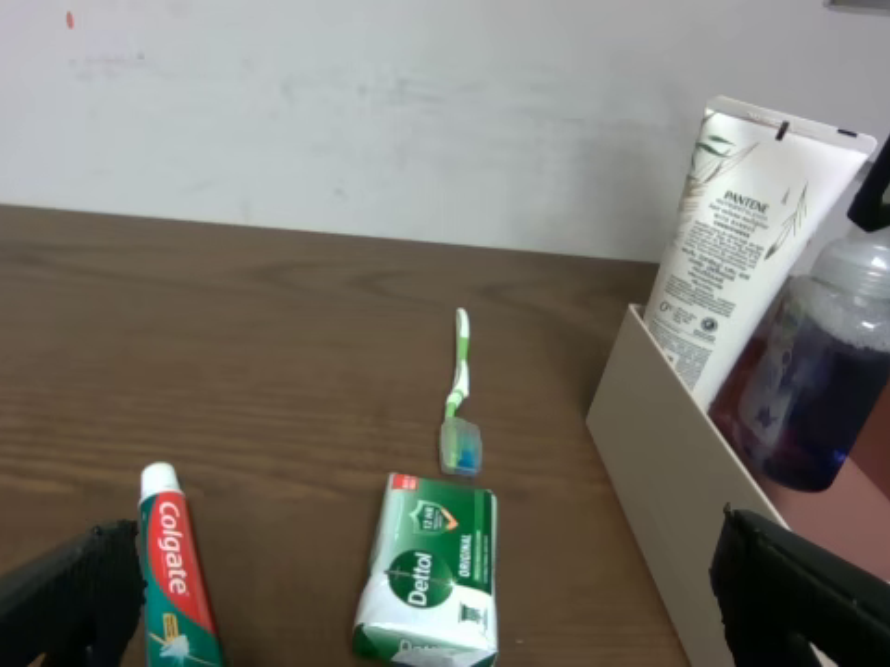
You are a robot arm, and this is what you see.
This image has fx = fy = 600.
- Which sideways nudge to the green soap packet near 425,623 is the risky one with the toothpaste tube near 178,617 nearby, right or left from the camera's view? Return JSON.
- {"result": "left"}
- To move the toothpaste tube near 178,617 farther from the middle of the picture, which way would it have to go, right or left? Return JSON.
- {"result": "left"}
